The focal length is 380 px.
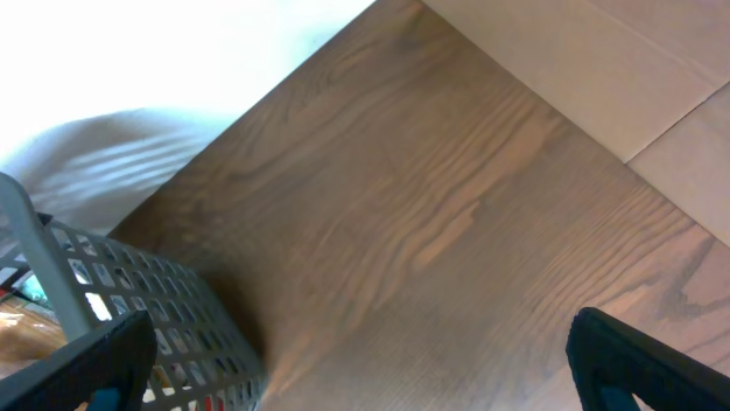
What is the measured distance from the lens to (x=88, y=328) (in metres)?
0.229

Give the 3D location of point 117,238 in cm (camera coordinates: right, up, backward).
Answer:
(-38.1, -5.1, -57.7)

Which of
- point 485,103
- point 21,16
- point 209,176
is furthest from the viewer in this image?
point 209,176

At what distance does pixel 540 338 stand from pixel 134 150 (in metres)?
0.554

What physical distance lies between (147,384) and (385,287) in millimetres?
399

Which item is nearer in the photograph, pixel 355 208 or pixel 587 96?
pixel 587 96

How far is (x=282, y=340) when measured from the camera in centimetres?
48.7

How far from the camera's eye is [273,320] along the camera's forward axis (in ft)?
1.626

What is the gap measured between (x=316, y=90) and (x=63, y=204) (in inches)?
14.57

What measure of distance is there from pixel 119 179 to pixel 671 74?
63.6 centimetres

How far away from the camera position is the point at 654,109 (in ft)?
1.176

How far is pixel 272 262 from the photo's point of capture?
20.31 inches

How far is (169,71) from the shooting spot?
1.454 feet

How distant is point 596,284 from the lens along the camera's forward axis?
16.82 inches

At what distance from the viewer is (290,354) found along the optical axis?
48.0 centimetres

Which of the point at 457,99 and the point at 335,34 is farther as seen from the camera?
the point at 335,34

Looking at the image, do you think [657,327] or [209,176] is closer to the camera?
[657,327]

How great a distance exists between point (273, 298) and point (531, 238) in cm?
33.6

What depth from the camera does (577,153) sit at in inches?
18.29

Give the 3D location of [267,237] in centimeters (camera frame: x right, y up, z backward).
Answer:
(-13.5, -4.4, -52.6)

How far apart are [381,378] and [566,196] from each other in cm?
31.2

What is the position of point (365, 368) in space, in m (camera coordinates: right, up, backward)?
(0.001, -0.197, -0.458)

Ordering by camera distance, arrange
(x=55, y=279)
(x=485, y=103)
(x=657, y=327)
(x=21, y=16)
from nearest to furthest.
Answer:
1. (x=55, y=279)
2. (x=21, y=16)
3. (x=657, y=327)
4. (x=485, y=103)
